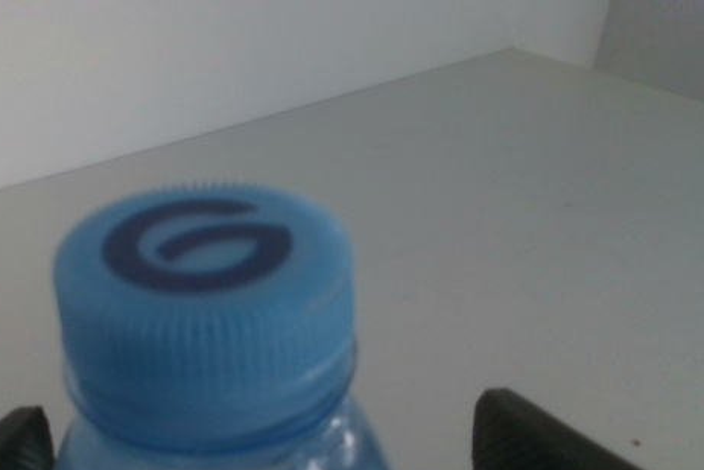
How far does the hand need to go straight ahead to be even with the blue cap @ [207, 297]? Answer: About 207 mm.
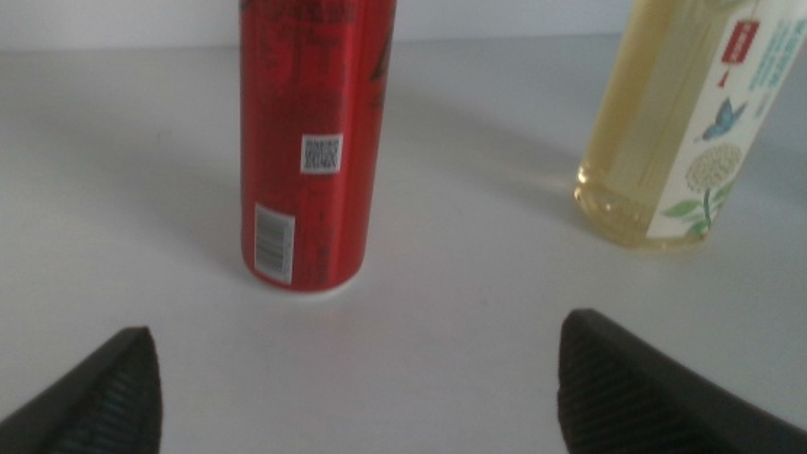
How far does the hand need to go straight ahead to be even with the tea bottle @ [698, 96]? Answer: About 185 mm.
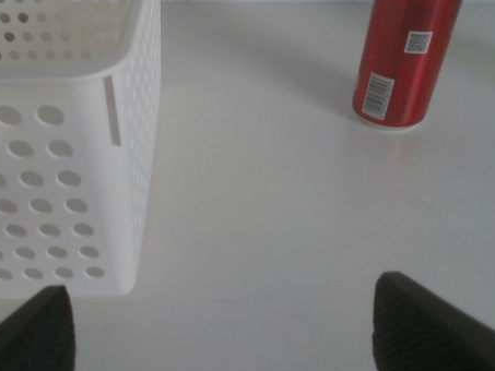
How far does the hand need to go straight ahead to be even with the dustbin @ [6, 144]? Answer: About 97 mm.
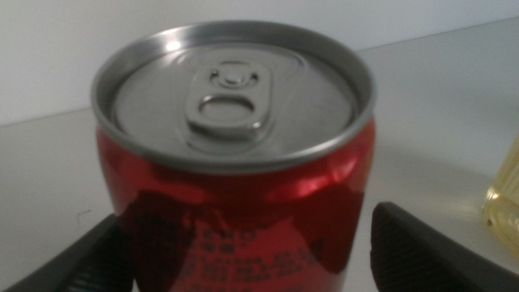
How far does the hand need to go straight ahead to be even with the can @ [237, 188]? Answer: About 104 mm.
